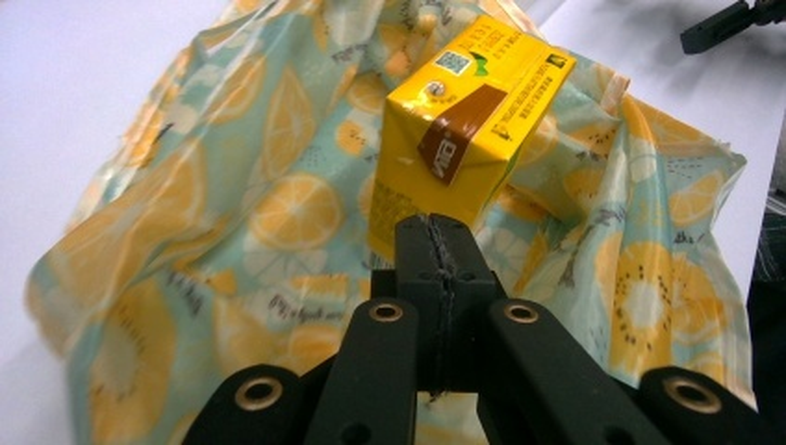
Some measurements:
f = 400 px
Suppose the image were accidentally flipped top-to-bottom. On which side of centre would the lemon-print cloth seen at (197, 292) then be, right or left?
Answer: Left
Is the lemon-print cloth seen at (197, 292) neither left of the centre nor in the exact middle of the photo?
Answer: No
